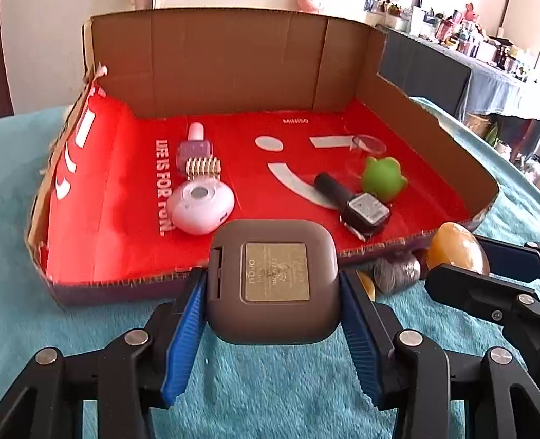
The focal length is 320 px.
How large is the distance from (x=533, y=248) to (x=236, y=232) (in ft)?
0.516

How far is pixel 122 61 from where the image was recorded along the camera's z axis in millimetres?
302

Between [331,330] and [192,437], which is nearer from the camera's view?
[331,330]

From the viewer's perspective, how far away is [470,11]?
4.734 ft

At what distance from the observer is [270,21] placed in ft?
1.046

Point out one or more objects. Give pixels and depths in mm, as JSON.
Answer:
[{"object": "red floor", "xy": [110, 206], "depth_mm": 230}, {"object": "green toy", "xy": [383, 176], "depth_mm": 285}, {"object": "black nail-polish bottle", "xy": [351, 203], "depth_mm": 262}, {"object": "brown rounded square case", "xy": [271, 279], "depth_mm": 109}, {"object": "beaded roller", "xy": [204, 167], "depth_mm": 266}]

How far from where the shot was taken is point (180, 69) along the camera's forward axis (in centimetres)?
33.3

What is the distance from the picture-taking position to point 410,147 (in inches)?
13.38

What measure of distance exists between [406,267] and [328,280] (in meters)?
0.132

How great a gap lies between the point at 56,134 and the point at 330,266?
37.5 cm

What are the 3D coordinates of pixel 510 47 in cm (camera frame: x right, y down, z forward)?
(161.3, -110.8, 141.7)

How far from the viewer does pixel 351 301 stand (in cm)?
10.0

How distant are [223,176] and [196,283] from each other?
0.198m

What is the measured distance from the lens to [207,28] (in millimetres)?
306

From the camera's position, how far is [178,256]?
0.223 metres

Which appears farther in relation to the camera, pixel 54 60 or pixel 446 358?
pixel 54 60

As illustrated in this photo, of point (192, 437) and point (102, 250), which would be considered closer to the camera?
point (192, 437)

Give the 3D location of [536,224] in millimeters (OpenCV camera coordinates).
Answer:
(356, 16, 314)
